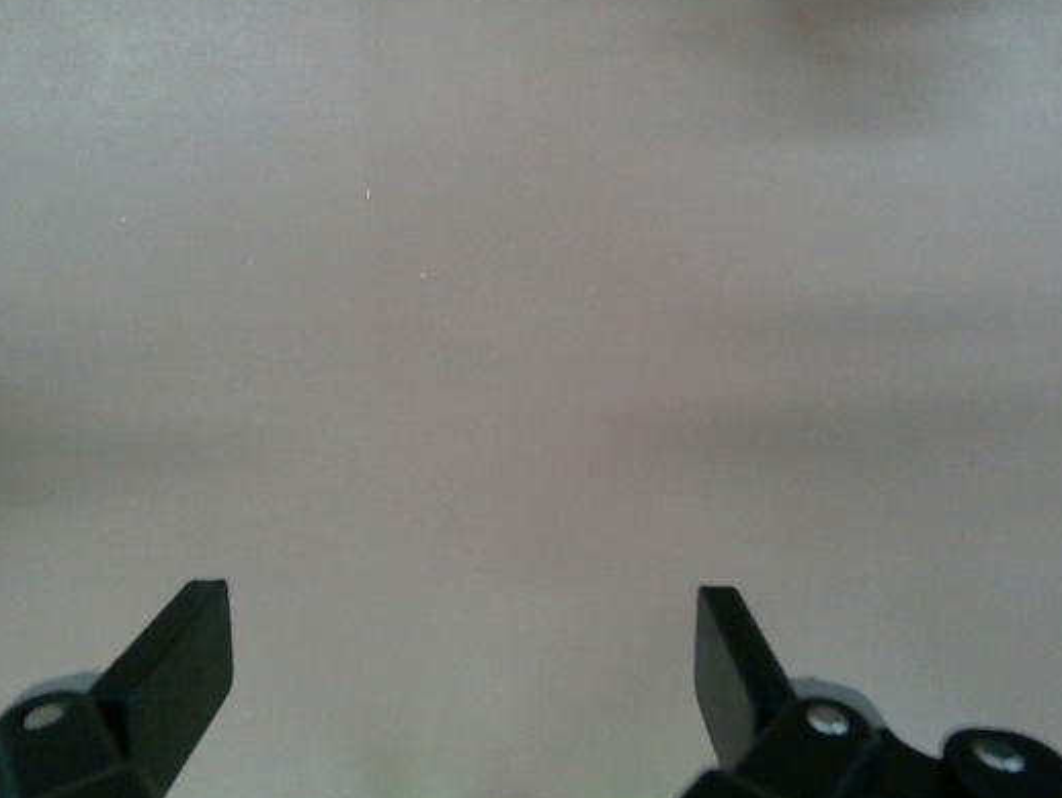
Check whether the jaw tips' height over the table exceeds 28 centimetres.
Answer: yes
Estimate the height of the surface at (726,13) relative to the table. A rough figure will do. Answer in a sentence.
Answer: Its height is 0 centimetres.
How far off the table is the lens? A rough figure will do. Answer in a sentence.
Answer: It's 55 centimetres up.
